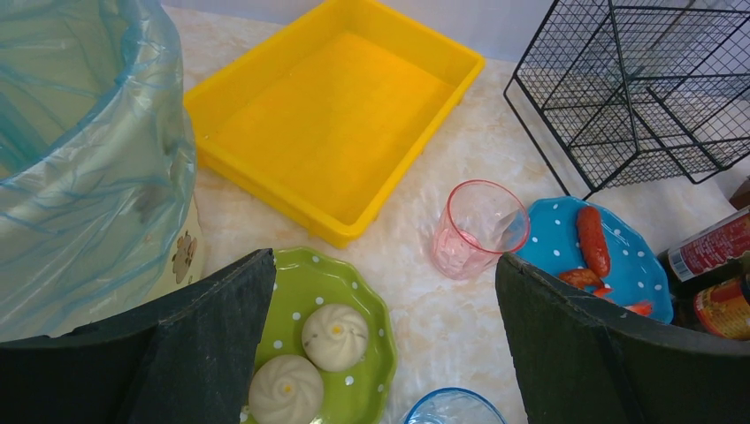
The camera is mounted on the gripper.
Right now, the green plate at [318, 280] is 9.6 in from the gripper tips.
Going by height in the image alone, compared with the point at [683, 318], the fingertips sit higher.
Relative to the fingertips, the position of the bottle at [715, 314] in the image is lower.
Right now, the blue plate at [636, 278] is 17.5 in from the gripper tips.
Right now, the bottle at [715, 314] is 17.0 in from the gripper tips.
